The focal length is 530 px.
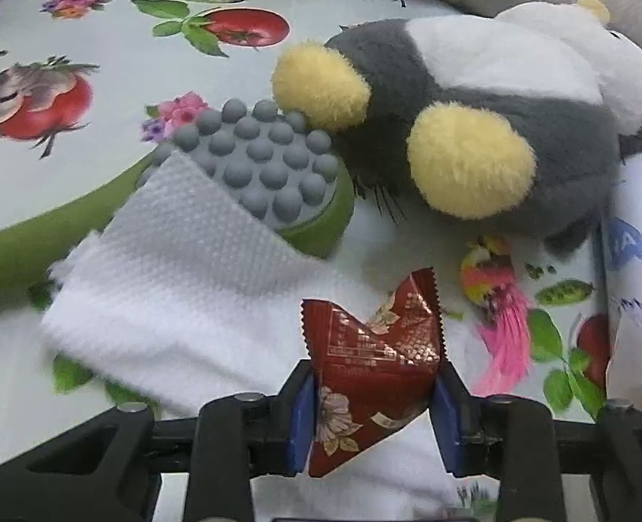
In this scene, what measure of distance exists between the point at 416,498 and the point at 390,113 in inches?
7.51

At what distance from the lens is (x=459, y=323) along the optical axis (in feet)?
0.935

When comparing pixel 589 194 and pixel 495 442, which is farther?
pixel 589 194

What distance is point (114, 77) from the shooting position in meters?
0.327

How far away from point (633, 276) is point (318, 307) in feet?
0.791

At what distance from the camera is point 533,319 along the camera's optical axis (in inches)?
11.90

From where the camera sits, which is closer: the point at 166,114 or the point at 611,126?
the point at 611,126

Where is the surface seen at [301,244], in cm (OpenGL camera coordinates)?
(-0.9, 0.8, -25.7)

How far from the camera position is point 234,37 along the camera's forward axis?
1.251 feet

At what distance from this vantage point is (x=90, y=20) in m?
0.360

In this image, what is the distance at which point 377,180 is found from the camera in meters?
0.328

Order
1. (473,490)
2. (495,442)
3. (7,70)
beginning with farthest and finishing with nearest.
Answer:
(7,70)
(473,490)
(495,442)

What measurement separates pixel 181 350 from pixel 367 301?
0.105 meters

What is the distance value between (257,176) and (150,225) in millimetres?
57

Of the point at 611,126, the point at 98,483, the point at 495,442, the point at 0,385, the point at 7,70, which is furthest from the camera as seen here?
the point at 7,70

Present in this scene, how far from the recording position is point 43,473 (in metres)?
0.067

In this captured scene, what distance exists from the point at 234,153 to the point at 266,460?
183 millimetres

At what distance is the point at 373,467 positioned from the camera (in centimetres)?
22.5

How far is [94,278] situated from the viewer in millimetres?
216

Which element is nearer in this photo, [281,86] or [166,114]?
[281,86]

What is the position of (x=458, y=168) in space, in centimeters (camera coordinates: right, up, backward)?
(5.7, 3.9, -21.7)

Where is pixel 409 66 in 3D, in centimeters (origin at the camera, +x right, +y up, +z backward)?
(4.6, 10.5, -27.3)

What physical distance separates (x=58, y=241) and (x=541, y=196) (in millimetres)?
222
